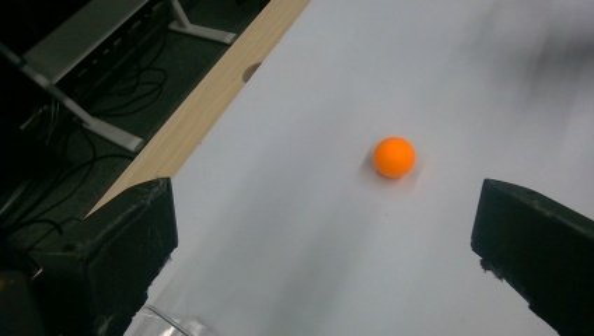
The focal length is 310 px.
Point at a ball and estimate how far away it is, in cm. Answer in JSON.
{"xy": [394, 156], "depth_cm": 29.1}
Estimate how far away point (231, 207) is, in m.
0.342
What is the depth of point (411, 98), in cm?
36.6
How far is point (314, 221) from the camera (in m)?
0.314
